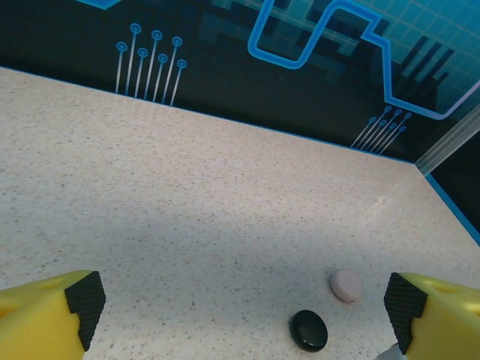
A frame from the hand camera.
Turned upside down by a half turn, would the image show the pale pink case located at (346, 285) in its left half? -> Yes
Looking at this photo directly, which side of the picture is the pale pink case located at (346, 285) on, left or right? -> Right
